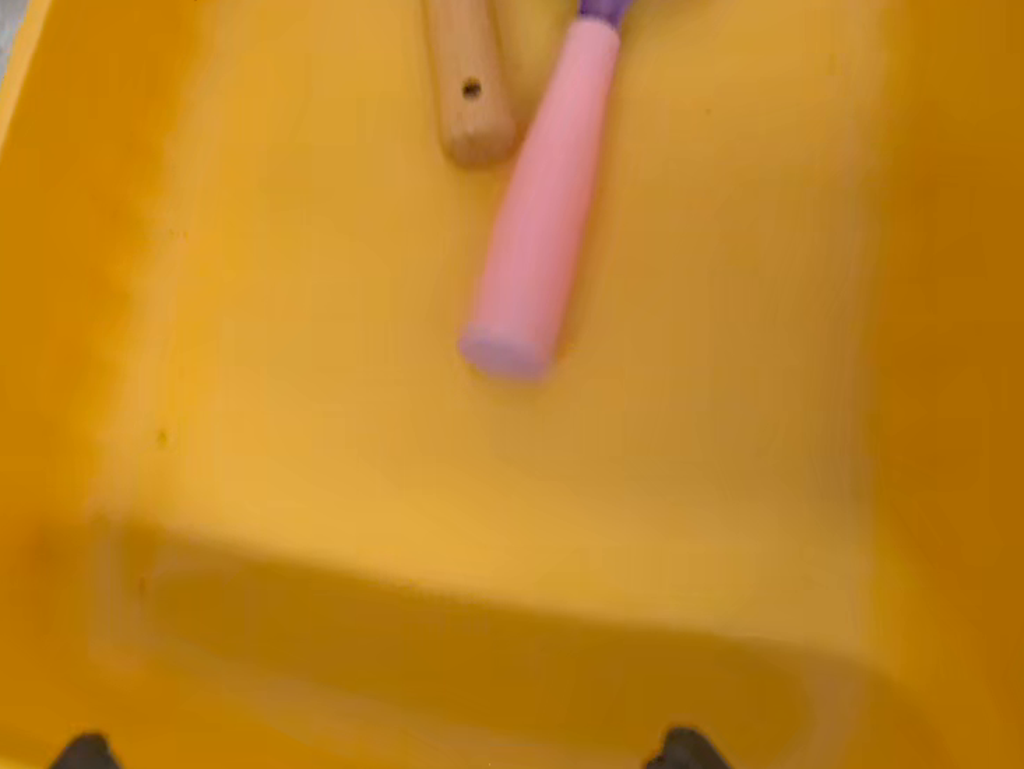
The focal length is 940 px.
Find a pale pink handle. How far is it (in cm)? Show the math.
Pixel: (524, 285)
Edges: (499, 375), (600, 21)
Apparent size = √((600 - 499)² + (375 - 21)²) = 368 px
True size ≈ 10.2 cm
Depth = focal length · true size / apparent size = 940 · 10.2 / 368 = 26.1 cm
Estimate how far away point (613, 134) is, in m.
0.285
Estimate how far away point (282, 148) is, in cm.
30.3
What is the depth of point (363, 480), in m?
0.262
